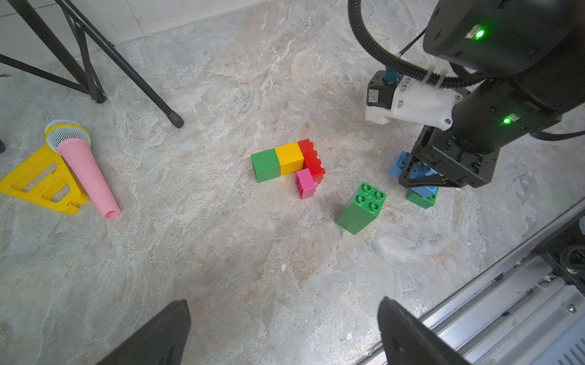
When laying out callouts, which side of the pink microphone, right or left, is nearer the gripper? Answer in JSON.
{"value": "right"}
If the camera had to dodge the lone green brick at pixel (423, 199), which way should it dodge, right or left? Answer in JSON.
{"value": "left"}
If a printed copy of the photo were rotated by 180 degrees twice, where would the pink microphone be, right or left? Answer in JSON.
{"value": "left"}
If you scanned the image starting at its left edge, which would you reach last, the lone green brick at pixel (423, 199) or the yellow brick at pixel (289, 157)? Answer in JSON.
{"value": "the lone green brick"}
Which direction in the camera image, right or left, would you advise sending the gripper so it ends up nearer the red brick at pixel (313, 157)? Answer in JSON.
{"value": "right"}
